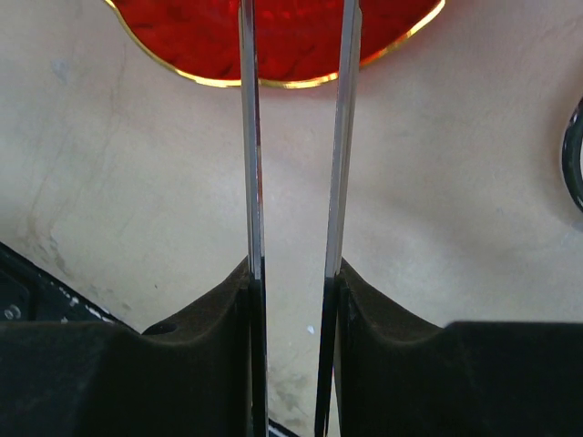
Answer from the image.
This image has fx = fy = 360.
1. In terms of distance to the camera, which is greater: the spot at pixel <72, 221> or the spot at pixel <443, 252>?
The spot at pixel <72, 221>.
2. For this image, determine the depth of the spot at pixel <418, 187>. [inches]
About 7.7 inches.
3. Based on this photo, what's the distance between the spot at pixel <35, 127> and the spot at pixel <286, 53>, in inches?
About 8.6 inches.
4. How far is it from the spot at pixel <73, 78> over to the spot at pixel <443, 252>, in inches?
About 10.7 inches.
5. Quick sanity check: the spot at pixel <282, 126> more than 3.6 inches out from the camera?
Yes.
